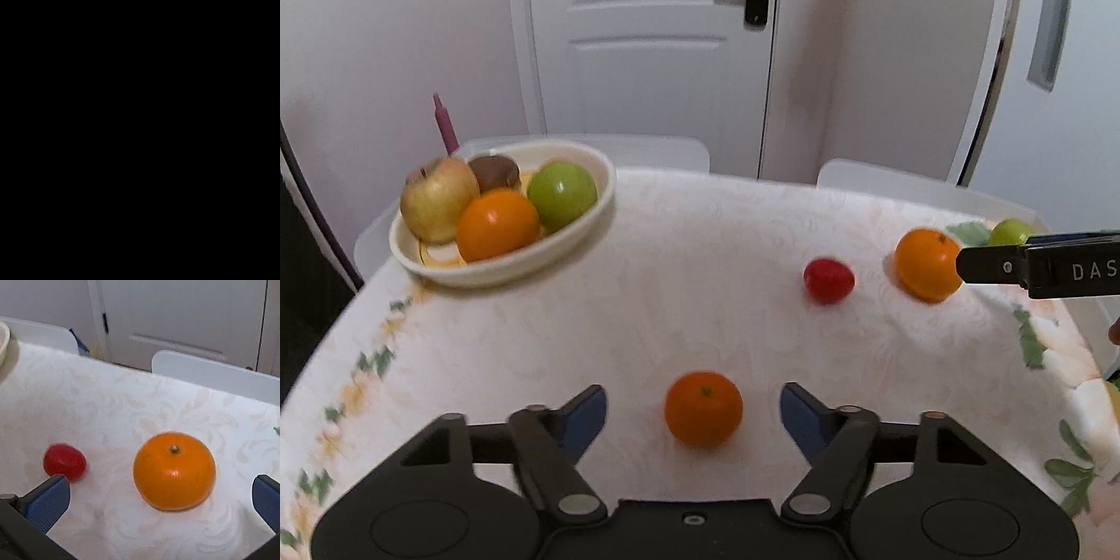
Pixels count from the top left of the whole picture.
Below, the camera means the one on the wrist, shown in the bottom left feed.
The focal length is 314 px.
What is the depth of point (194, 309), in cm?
125.2
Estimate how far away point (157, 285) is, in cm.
125.8
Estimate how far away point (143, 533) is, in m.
0.209
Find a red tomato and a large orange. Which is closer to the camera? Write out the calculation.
Red tomato: pixel (64, 462), depth ~ 23.4 cm
Large orange: pixel (174, 477), depth ~ 20.0 cm
Compare the depths: 20.0 < 23.4
Closer: large orange
